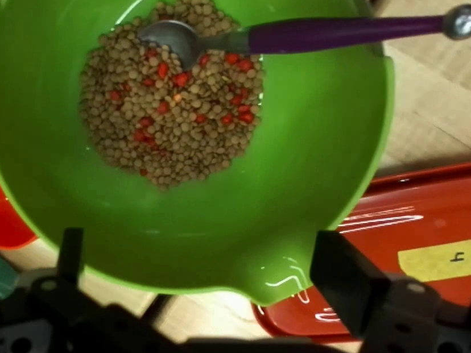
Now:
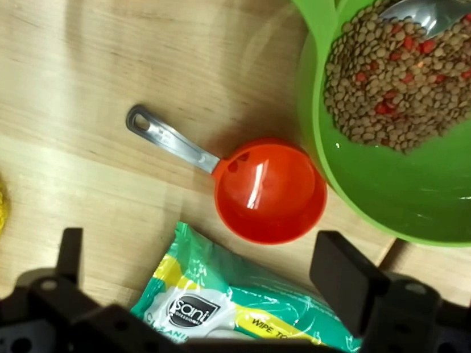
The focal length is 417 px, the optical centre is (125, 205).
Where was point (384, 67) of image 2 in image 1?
[136, 91]
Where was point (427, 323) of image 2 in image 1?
on the gripper
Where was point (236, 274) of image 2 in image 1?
out of view
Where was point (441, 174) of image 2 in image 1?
[191, 219]
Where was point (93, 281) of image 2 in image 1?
out of view
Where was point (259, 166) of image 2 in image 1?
hidden
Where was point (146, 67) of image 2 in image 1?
out of view
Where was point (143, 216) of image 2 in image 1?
out of view
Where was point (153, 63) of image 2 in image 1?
out of view
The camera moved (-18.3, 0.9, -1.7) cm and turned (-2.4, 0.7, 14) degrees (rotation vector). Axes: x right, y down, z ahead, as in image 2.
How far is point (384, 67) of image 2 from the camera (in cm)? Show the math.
Same point in image 1: (136, 91)
Lens distortion: small
Without the rotation = (136, 91) rotated by (2.4, -0.7, -14) degrees = (101, 74)
Parallax in x = 101 - 384 = -283 px
Pixels from centre = 101 - 125 = -24 px
Depth = (focal length · move right - pixels from centre · move ahead) / parallax = (417 · (-18.3) - (-24) · (-1.7)) / (-283) = (-7631.1 - 40.8) / (-283) = -7671.9 / (-283) = 27.1 cm
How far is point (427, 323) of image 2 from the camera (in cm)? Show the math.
Same point in image 1: it moves with the camera, so can't triangulate
Estimated depth ≈ 9.4 cm
